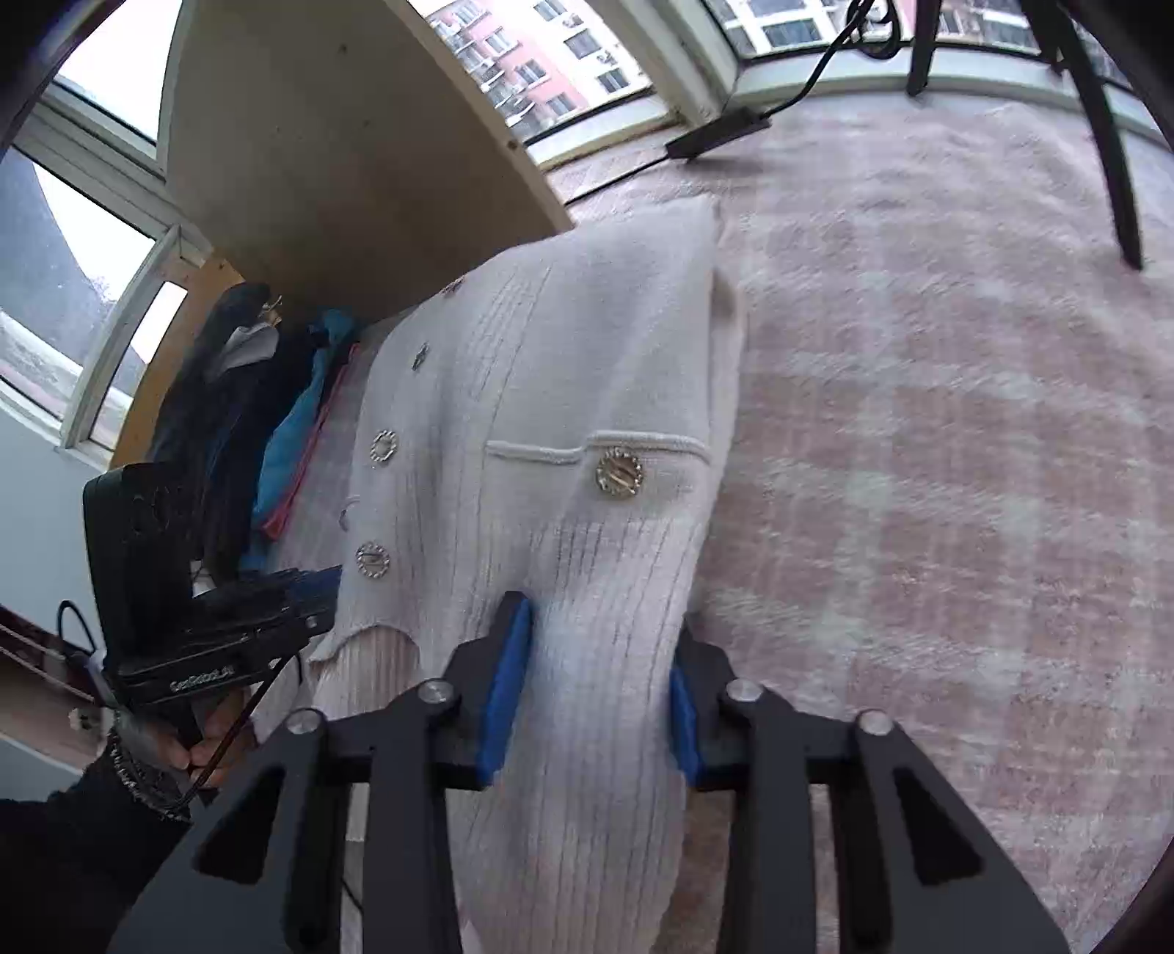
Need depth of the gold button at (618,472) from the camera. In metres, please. 0.107 metres
